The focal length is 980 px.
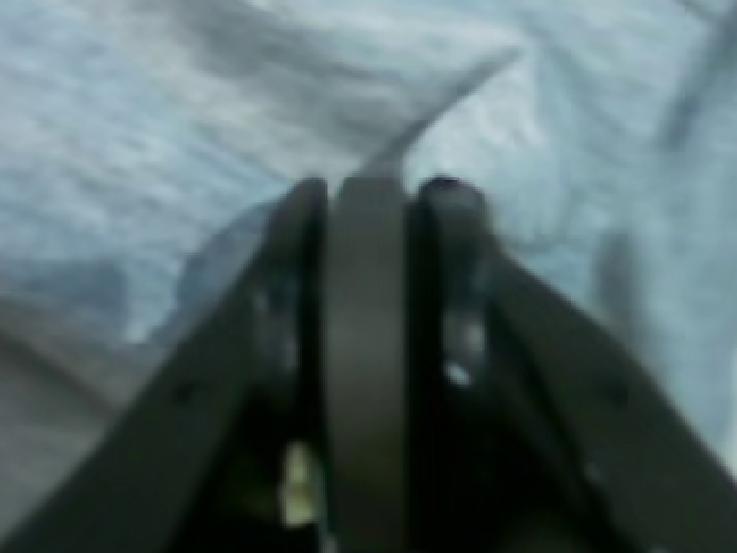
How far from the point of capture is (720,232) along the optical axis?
16.6 cm

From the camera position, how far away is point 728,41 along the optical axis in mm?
161

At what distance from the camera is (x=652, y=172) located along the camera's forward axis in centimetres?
16.2

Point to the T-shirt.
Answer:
(33, 22)

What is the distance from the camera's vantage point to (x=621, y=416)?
0.253ft
